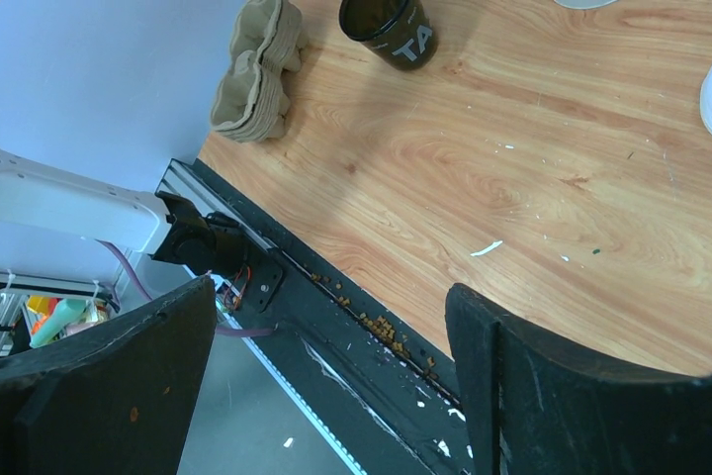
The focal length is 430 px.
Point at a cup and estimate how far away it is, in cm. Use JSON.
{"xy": [404, 32], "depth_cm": 44.7}
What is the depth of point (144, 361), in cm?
9.8
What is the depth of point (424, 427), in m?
0.417
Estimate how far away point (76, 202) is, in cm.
42.3
